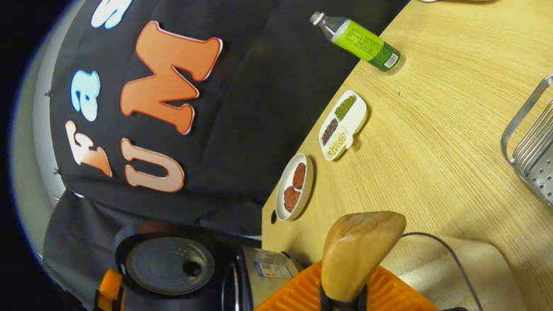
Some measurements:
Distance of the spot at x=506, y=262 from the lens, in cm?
Estimated at 10 centimeters.
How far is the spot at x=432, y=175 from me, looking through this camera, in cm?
24 centimeters from the camera.
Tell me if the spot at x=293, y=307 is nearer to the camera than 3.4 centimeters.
Nope.
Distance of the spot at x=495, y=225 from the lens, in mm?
I'd say 130 millimeters.
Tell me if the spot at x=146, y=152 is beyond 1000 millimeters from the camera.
Nope.
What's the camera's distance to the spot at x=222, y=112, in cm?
74 centimeters, roughly.
